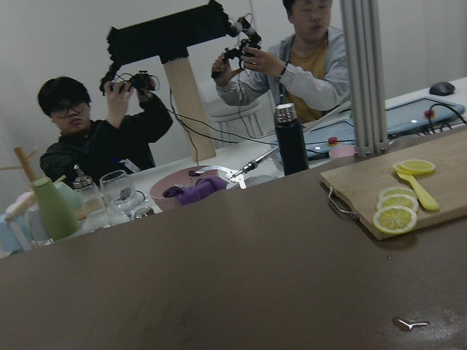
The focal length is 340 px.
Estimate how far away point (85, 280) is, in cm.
54.7
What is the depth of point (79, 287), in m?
0.533
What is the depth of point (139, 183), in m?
1.071
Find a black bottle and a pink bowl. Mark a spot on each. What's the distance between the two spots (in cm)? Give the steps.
Black bottle: pixel (289, 130), depth ≈ 77.3 cm
Pink bowl: pixel (180, 178), depth ≈ 94.2 cm
Gap across the image ≈ 29.5 cm
Depth gap = 94.2 − 77.3 = 16.9 cm
Straight-line distance = √(gap across the image² + depth gap²) = √(29.5² + 16.9²) = 34.0 cm
